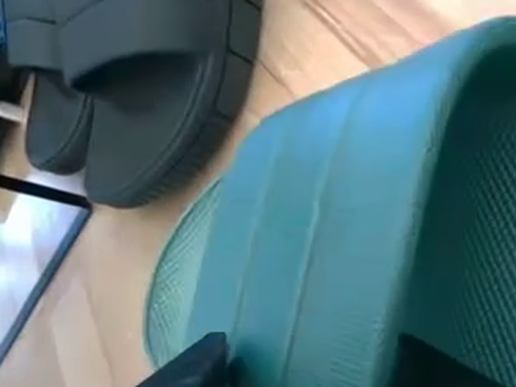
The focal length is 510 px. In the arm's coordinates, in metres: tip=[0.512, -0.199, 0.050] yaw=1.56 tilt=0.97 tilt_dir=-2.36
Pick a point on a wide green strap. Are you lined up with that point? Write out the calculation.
Wide green strap: pixel (354, 294)
Where the gripper would land if lowered straight down: (311, 356)
Gap right in the image ≈ 0.022 m
Gap up in the image ≈ 0.008 m
Image right, in the arm's axes = (cos(yaw), sin(yaw)) = (cos(1.56), sin(1.56)) = (0.011, 1.000)
Image up, in the arm's axes = (-sin(yaw), cos(yaw)) = (-1.000, 0.011)
Move = gap right × image right + gap up × image up = 0.022 × (0.011, 1.000) + 0.008 × (-1.000, 0.011) = (-0.008, 0.022) m
Target = tip + move = (0.512, -0.199) + (-0.008, 0.022) = (0.504, -0.177) m
Distance to move = √((-0.008)² + 0.022²) = 0.023 m
Lined up (within 0.02 m)? 0.023 ≥ 0.02, so no
